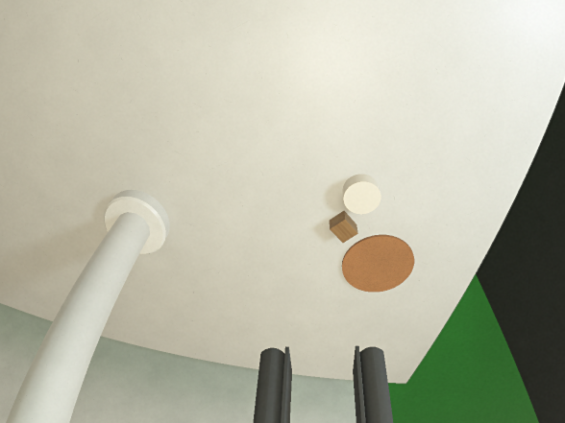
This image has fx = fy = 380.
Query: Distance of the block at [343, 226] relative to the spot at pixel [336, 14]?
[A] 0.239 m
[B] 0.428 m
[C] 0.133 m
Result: A
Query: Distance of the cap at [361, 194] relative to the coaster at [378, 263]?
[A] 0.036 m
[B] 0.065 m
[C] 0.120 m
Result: C
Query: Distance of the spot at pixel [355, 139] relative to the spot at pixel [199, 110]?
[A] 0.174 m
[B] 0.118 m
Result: A
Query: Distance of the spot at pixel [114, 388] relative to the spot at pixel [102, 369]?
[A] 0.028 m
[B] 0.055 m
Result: B
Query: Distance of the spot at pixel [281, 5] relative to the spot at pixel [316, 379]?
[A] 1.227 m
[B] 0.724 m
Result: B
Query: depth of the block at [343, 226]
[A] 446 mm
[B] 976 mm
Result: A
